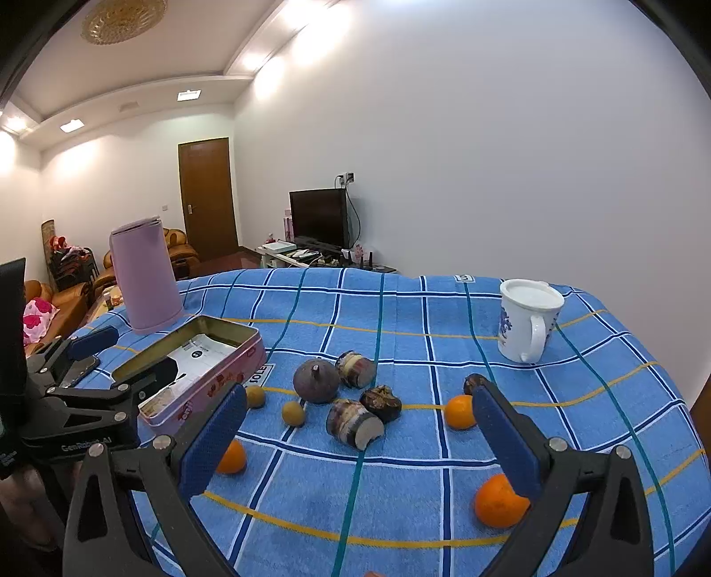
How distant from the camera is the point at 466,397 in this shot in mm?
250

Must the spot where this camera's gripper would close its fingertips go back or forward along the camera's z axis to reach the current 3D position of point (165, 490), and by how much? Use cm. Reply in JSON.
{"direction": "back", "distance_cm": 8.6}

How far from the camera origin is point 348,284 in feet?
1.634

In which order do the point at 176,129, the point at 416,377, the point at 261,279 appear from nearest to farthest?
the point at 416,377, the point at 261,279, the point at 176,129

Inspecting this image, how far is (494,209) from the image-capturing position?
115.0 cm

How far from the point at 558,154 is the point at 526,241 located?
454 mm

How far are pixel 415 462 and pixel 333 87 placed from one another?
2.365 meters

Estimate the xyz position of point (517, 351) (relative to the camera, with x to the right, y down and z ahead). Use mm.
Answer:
(221, 63, 331)

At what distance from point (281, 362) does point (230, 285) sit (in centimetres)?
26.8

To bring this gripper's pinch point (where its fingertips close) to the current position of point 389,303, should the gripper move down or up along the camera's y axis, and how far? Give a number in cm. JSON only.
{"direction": "up", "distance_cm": 4.1}

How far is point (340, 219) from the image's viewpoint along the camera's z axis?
6.125ft

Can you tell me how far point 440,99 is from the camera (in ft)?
3.660

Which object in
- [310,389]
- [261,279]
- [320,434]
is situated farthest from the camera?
[261,279]

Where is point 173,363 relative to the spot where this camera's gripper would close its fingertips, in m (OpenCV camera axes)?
(-0.125, 0.002, 0.021)

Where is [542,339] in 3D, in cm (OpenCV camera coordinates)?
(22.4, 4.1, 27.7)

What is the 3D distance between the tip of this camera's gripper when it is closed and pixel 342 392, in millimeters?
192

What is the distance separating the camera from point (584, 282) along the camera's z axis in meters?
0.895

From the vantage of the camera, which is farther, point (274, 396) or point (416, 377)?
point (416, 377)

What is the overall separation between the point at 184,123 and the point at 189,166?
791mm

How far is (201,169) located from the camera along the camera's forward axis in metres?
3.390

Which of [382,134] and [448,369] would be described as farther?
[382,134]

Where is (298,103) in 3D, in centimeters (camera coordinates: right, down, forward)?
(-57.6, -192.6, 201.7)

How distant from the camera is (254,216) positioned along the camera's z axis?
3442 millimetres

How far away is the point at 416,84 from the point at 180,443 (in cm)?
177.1

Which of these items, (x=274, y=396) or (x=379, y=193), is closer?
(x=274, y=396)

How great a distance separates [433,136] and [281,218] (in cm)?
203.4

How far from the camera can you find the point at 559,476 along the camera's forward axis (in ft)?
0.156
